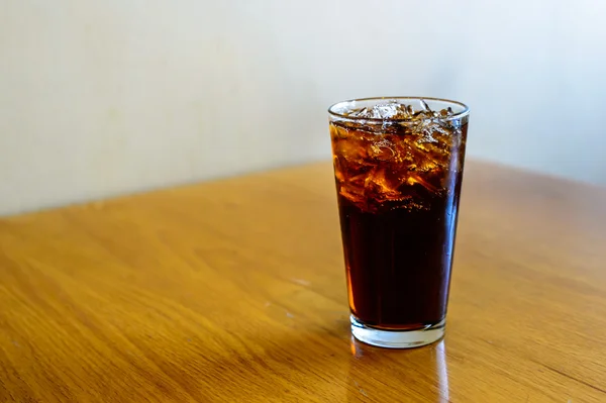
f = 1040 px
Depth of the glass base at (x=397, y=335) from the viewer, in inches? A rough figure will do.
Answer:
26 inches.
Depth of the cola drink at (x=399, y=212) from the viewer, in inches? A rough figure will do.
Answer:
25 inches.
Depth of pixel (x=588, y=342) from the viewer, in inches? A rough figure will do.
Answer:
26 inches.
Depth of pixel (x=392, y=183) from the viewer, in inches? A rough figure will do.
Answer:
25 inches.
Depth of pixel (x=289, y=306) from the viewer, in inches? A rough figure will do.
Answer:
29 inches.
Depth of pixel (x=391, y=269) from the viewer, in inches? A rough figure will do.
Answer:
26 inches.
